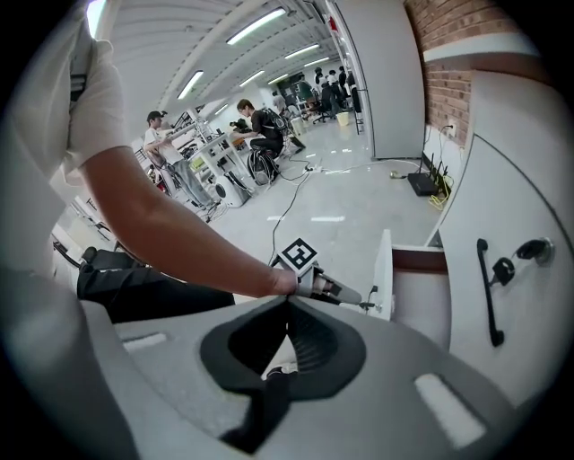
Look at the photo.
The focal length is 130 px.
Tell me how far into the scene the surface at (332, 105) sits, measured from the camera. Approximately 10.0ft.
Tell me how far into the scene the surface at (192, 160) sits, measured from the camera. Approximately 5.2ft.
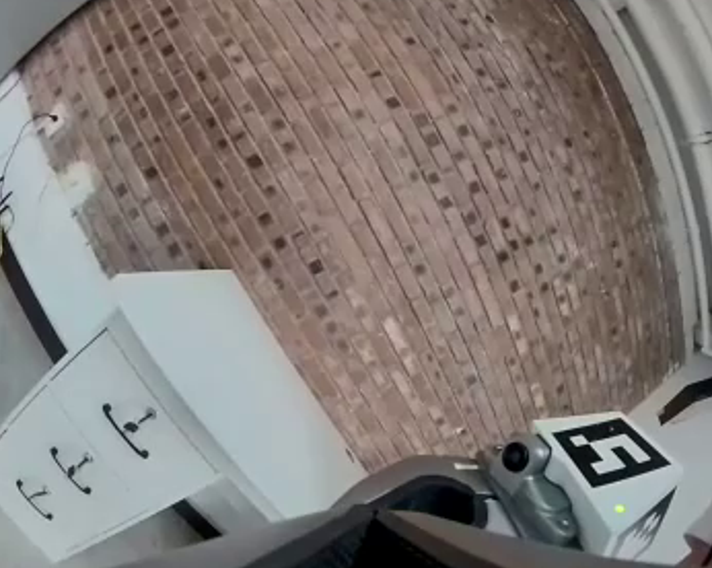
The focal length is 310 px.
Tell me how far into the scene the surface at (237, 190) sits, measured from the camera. Approximately 2.3ft.
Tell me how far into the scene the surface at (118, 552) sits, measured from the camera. Approximately 1.6ft.
